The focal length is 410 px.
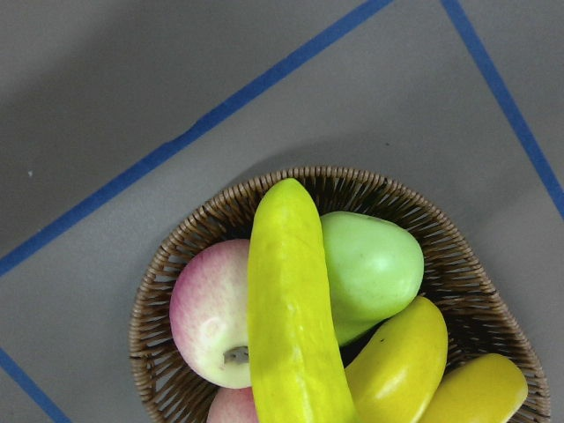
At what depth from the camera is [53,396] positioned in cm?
29.7

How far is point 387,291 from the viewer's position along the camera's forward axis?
219 mm

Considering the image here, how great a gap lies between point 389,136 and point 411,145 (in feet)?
0.06

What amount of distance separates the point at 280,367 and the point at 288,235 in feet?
0.20

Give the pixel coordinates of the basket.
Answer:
[198, 226]

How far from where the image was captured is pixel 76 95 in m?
0.26

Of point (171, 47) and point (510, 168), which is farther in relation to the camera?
point (510, 168)

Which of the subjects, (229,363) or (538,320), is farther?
(538,320)

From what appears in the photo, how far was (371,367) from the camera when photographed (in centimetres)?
21.0

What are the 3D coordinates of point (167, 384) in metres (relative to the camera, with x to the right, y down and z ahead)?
(-0.074, 0.113, 0.263)

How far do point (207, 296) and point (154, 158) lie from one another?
0.11m

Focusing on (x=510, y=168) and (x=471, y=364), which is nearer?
(x=471, y=364)

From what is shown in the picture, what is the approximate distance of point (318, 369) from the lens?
168 mm

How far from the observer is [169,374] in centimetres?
26.9

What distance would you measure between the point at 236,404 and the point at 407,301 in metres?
0.11

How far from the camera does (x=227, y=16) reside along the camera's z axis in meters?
0.26

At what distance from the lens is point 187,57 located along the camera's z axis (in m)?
0.26

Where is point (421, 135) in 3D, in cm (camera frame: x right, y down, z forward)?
(9.5, -5.1, 27.7)
